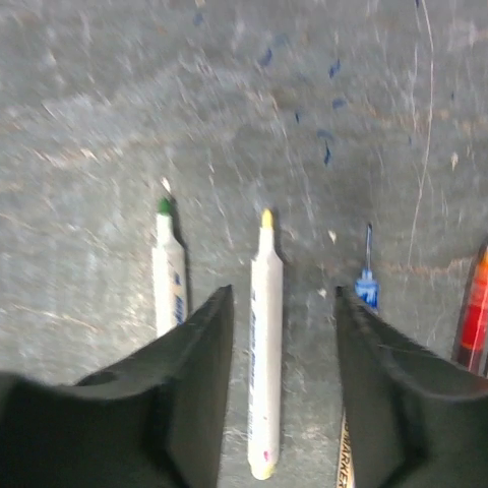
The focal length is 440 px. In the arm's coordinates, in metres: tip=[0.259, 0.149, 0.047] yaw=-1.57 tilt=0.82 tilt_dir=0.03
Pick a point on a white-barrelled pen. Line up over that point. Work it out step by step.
White-barrelled pen: at (265, 280)
Going straight down, the gripper lands at: (289, 279)
Offset right in the picture ≈ -0.010 m
Offset up in the picture ≈ 0.000 m
Picture right, in the arm's axes = (cos(yaw), sin(yaw)) = (cos(-1.57), sin(-1.57)) = (0.001, -1.000)
Picture up, in the arm's axes = (-sin(yaw), cos(yaw)) = (1.000, 0.001)
Move = offset right × picture right + offset up × picture up = -0.010 × (0.001, -1.000) + 0.000 × (1.000, 0.001) = (0.000, 0.010) m
Goal = tip + move = (0.259, 0.149) + (0.000, 0.010) = (0.259, 0.159) m
Distance to move = √(0.000² + 0.010²) = 0.010 m
Lined up to begin with (within 0.02 m)? 0.010 < 0.02, so yes
